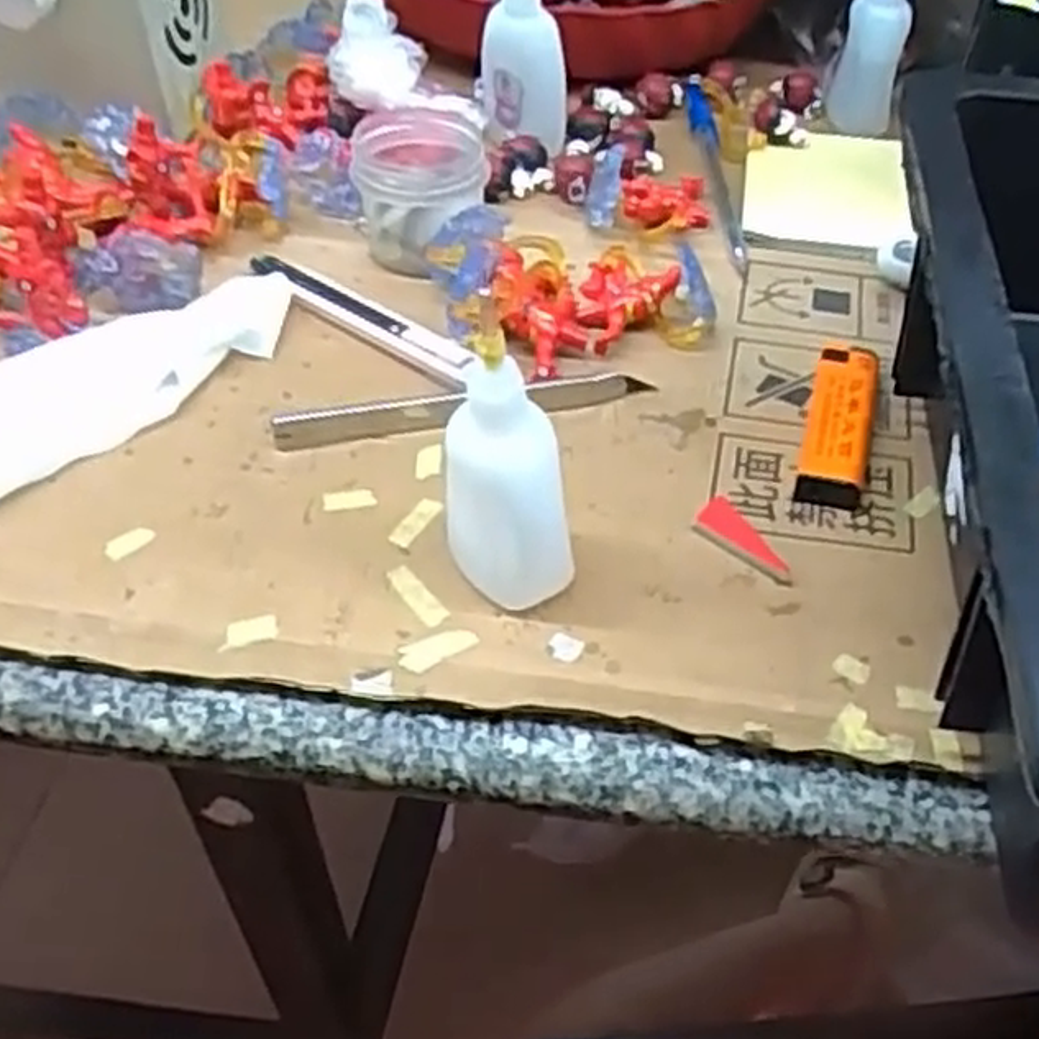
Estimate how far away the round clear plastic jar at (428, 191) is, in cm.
47.2
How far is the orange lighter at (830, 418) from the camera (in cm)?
41.3
